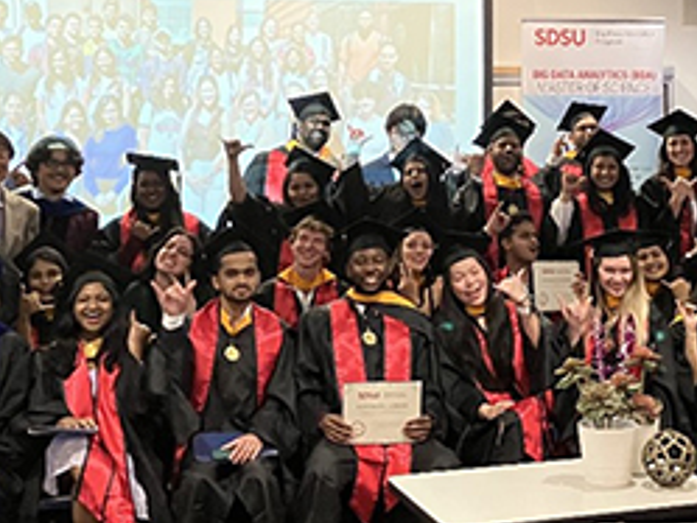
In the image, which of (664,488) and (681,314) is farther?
(681,314)

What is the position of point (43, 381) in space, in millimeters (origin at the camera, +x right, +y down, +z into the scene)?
(-1040, 415, 4169)

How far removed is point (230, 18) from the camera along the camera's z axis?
732 cm

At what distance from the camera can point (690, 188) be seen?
5.71 meters

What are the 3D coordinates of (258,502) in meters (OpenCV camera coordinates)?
(-0.30, 0.82, 4.02)

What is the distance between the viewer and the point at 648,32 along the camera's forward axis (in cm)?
698

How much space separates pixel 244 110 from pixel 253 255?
3041 mm

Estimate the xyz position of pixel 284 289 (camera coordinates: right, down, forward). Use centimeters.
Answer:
(-26, 12, 487)

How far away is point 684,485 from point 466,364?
62.4 inches

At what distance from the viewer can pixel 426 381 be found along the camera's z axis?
4344mm

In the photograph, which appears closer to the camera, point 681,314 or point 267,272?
point 681,314

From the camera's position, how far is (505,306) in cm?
452

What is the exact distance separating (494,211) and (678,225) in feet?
3.12

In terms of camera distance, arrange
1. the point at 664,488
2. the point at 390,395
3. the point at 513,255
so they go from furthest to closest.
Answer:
the point at 513,255 > the point at 390,395 > the point at 664,488

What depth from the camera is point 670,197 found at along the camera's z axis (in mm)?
5711

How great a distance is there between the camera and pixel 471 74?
744 cm

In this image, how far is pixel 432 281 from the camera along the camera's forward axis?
4.74 metres

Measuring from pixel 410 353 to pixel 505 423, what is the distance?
0.44 meters

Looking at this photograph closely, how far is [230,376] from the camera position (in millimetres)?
4311

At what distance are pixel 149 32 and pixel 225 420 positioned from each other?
367cm

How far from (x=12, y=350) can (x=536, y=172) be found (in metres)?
2.99

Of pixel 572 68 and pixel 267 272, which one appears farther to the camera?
pixel 572 68

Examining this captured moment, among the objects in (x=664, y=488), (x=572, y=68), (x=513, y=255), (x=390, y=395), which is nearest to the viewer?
(x=664, y=488)
